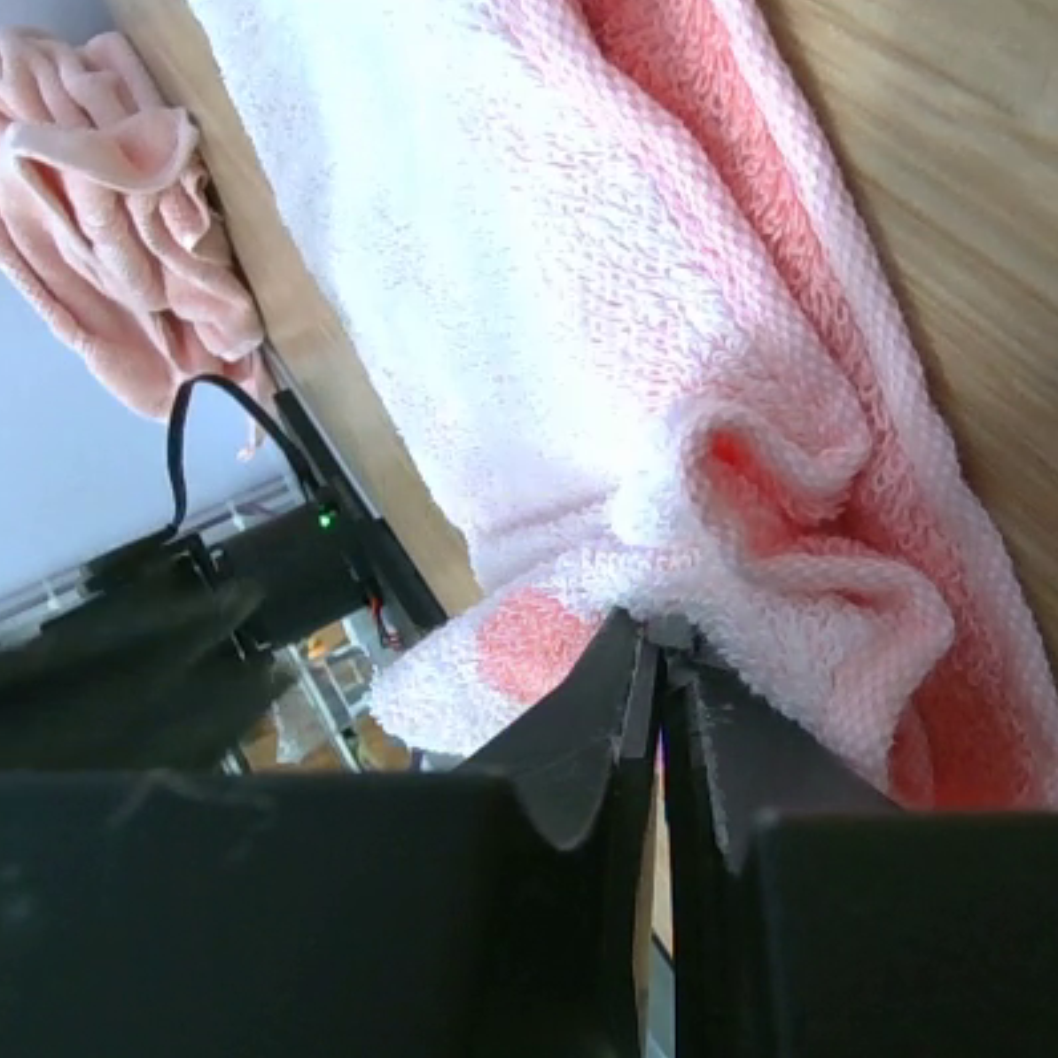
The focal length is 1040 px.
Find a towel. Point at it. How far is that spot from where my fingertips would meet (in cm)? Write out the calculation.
Where the fingertips would meet: at (664, 617), depth ≈ 14.9 cm
Towel: at (75, 179), depth ≈ 45.2 cm
Forward = object depth - fingertip depth = 45.2 - 14.9 = 30.3 cm
Right of the fingertips ≈ -26.4 cm
Down from the fingertips ≈ -15.5 cm
Straight-line distance = √(forward² + right² + down²) = √(30.3² + (-26.4)² + (-15.5)²) = 43.1 cm
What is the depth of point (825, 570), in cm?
11.1
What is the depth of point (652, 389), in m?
0.124
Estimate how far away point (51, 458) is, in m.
0.758
